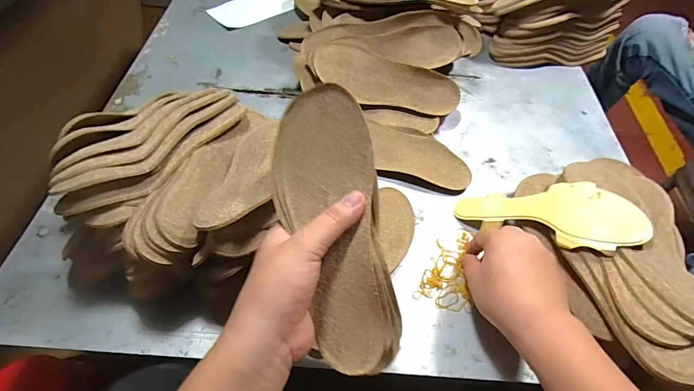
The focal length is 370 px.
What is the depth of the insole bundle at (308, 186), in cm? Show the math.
Edges: (310, 89), (358, 376)
True span ≈ 26.0 cm
Span in pixels = √((358 − 310)² + (376 − 89)²) = 291 px
Distance from the camera = focal length × true span / span in pixels = 370 × 26.0 / 291 = 33.1 cm
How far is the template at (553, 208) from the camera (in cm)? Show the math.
Edges: (455, 202), (653, 235)
True span ≈ 25.4 cm
Span in pixels = √((653 − 455)² + (235 − 202)²) = 201 px
Distance from the camera = focal length × true span / span in pixels = 370 × 25.4 / 201 = 46.8 cm
